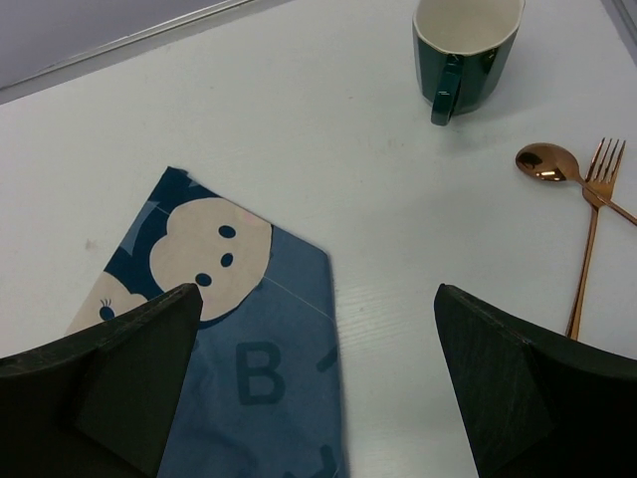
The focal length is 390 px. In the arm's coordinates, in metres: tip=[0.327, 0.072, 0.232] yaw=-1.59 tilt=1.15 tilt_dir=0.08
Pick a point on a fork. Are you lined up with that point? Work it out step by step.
Fork: at (602, 173)
Going straight down, the gripper lands at: (375, 328)
Offset right in the picture: about 0.212 m
Offset up in the picture: about 0.132 m
Picture right, in the arm's axes = (cos(yaw), sin(yaw)) = (cos(-1.59), sin(-1.59)) = (-0.019, -1.000)
Picture up, in the arm's axes = (-sin(yaw), cos(yaw)) = (1.000, -0.019)
Move = offset right * picture right + offset up * picture up = 0.212 * (-0.019, -1.000) + 0.132 * (1.000, -0.019) = (0.128, -0.215) m
Target = tip + move = (0.327, 0.072) + (0.128, -0.215) = (0.455, -0.143) m
Length of the move = sqrt(0.128^2 + (-0.215)^2) = 0.250 m
Lined up (within 0.02 m)? 0.250 >= 0.02, so no
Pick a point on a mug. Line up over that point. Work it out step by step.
Mug: at (463, 37)
Going straight down, the gripper lands at: (375, 328)
Offset right in the picture: about 0.089 m
Offset up in the picture: about 0.213 m
Picture right, in the arm's axes = (cos(yaw), sin(yaw)) = (cos(-1.59), sin(-1.59)) = (-0.019, -1.000)
Picture up, in the arm's axes = (-sin(yaw), cos(yaw)) = (1.000, -0.019)
Move = offset right * picture right + offset up * picture up = 0.089 * (-0.019, -1.000) + 0.213 * (1.000, -0.019) = (0.211, -0.093) m
Target = tip + move = (0.327, 0.072) + (0.211, -0.093) = (0.538, -0.021) m
Length of the move = sqrt(0.211^2 + (-0.093)^2) = 0.231 m
Already lined up (within 0.02 m)? 0.231 >= 0.02, so no
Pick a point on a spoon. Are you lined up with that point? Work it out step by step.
Spoon: at (544, 161)
Going straight down, the gripper lands at: (375, 328)
Offset right in the picture: about 0.165 m
Offset up in the picture: about 0.148 m
Picture right, in the arm's axes = (cos(yaw), sin(yaw)) = (cos(-1.59), sin(-1.59)) = (-0.019, -1.000)
Picture up, in the arm's axes = (-sin(yaw), cos(yaw)) = (1.000, -0.019)
Move = offset right * picture right + offset up * picture up = 0.165 * (-0.019, -1.000) + 0.148 * (1.000, -0.019) = (0.145, -0.168) m
Target = tip + move = (0.327, 0.072) + (0.145, -0.168) = (0.472, -0.096) m
Length of the move = sqrt(0.145^2 + (-0.168)^2) = 0.222 m
Lined up (within 0.02 m)? 0.222 >= 0.02, so no
